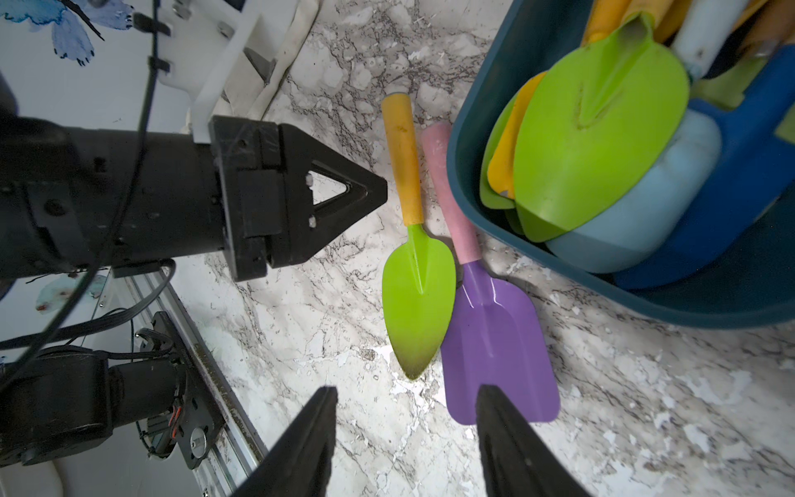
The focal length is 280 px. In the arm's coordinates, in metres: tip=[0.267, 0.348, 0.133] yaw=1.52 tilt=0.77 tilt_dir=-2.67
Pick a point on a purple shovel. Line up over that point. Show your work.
Purple shovel: at (494, 341)
Going straight down, the gripper lands at: (474, 351)
Gap right in the image ≈ 0.015 m
Gap up in the image ≈ 0.008 m
Image right, in the arm's axes = (cos(yaw), sin(yaw)) = (cos(1.52), sin(1.52)) = (0.051, 0.999)
Image up, in the arm's axes = (-sin(yaw), cos(yaw)) = (-0.999, 0.051)
Move = gap right × image right + gap up × image up = 0.015 × (0.051, 0.999) + 0.008 × (-0.999, 0.051) = (-0.007, 0.015) m
Target = tip + move = (0.267, 0.348) + (-0.007, 0.015) = (0.260, 0.363) m
Distance to move = √((-0.007)² + 0.015²) = 0.017 m
Lined up to begin with (within 0.02 m)? 0.017 < 0.02, so yes
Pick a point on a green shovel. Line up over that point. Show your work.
Green shovel: at (417, 296)
Going straight down, the gripper lands at: (474, 351)
Gap right in the image ≈ -0.045 m
Gap up in the image ≈ 0.038 m
Image right, in the arm's axes = (cos(yaw), sin(yaw)) = (cos(1.52), sin(1.52)) = (0.051, 0.999)
Image up, in the arm's axes = (-sin(yaw), cos(yaw)) = (-0.999, 0.051)
Move = gap right × image right + gap up × image up = -0.045 × (0.051, 0.999) + 0.038 × (-0.999, 0.051) = (-0.040, -0.043) m
Target = tip + move = (0.267, 0.348) + (-0.040, -0.043) = (0.227, 0.305) m
Distance to move = √((-0.040)² + (-0.043)²) = 0.059 m
Lined up to begin with (within 0.02 m)? 0.059 ≥ 0.02, so no
